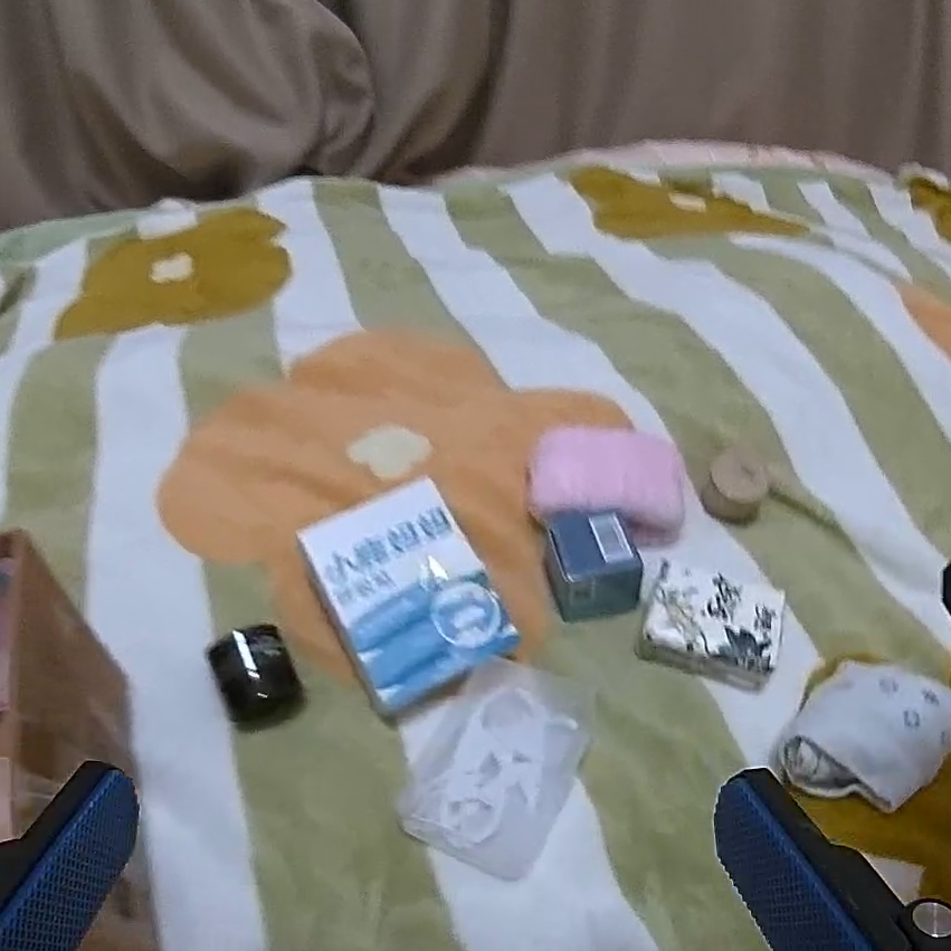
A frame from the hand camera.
1. How far should the jaws open to grab the blue-white box @ 406,590 (metres)?
Around 0.07 m, I'd say.
2. What's the minimum gripper opening that fits around the small blue box @ 592,560 (metres)?
About 0.04 m, judging by the image.
3. Camera distance of the small blue box @ 592,560 (metres)?
I'd say 0.30 m.
4. What's the as-the-crow-flies distance from the blue-white box @ 406,590 to the small blue box @ 592,560 (metres)?
Around 0.08 m.
